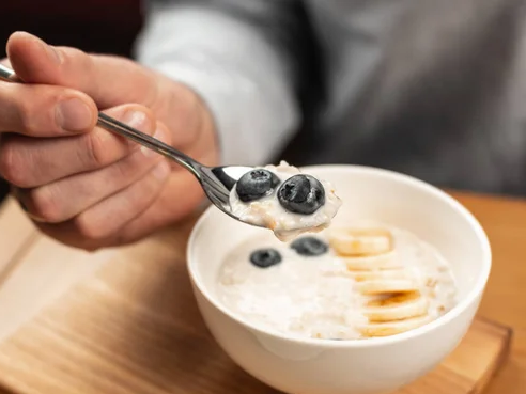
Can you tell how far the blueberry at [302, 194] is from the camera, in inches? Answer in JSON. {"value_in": 20.9}
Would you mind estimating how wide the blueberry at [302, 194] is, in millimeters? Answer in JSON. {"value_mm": 19}
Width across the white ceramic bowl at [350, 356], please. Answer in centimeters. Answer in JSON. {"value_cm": 11.9}
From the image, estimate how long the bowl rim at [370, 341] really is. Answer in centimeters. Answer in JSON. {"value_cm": 12.5}
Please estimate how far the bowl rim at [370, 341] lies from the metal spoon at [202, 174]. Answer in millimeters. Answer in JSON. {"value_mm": 109}
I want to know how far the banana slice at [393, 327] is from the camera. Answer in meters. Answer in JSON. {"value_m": 0.535}
